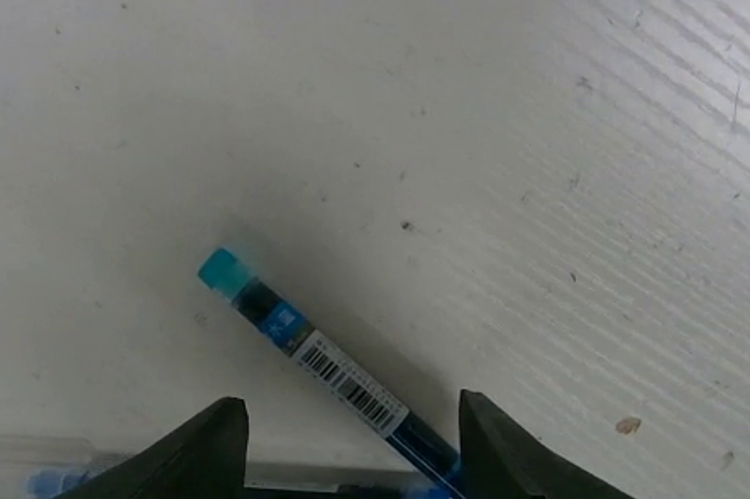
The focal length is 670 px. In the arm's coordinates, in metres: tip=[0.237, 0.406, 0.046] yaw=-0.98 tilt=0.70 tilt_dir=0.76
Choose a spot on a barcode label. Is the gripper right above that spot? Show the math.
Barcode label: pixel (317, 356)
Where the gripper would land: (359, 397)
Offset right in the picture ≈ -0.009 m
Offset up in the picture ≈ 0.010 m
Picture right, in the arm's axes = (cos(yaw), sin(yaw)) = (cos(-0.98), sin(-0.98)) = (0.557, -0.830)
Picture up, in the arm's axes = (-sin(yaw), cos(yaw)) = (0.830, 0.557)
Move = offset right × picture right + offset up × picture up = -0.009 × (0.557, -0.830) + 0.010 × (0.830, 0.557) = (0.003, 0.013) m
Target = tip + move = (0.237, 0.406) + (0.003, 0.013) = (0.240, 0.419) m
Length of the move = √(0.003² + 0.013²) = 0.013 m
Lined up (within 0.02 m)? 0.013 < 0.02, so yes
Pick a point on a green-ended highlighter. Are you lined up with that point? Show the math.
Green-ended highlighter: pixel (224, 274)
Where the gripper would land: (359, 397)
Offset right in the picture ≈ -0.031 m
Offset up in the picture ≈ 0.029 m
Picture right, in the arm's axes = (cos(yaw), sin(yaw)) = (cos(-0.98), sin(-0.98)) = (0.557, -0.830)
Picture up, in the arm's axes = (-sin(yaw), cos(yaw)) = (0.830, 0.557)
Move = offset right × picture right + offset up × picture up = -0.031 × (0.557, -0.830) + 0.029 × (0.830, 0.557) = (0.007, 0.042) m
Target = tip + move = (0.237, 0.406) + (0.007, 0.042) = (0.244, 0.448) m
Length of the move = √(0.007² + 0.042²) = 0.043 m
Lined up (within 0.02 m)? 0.043 ≥ 0.02, so no
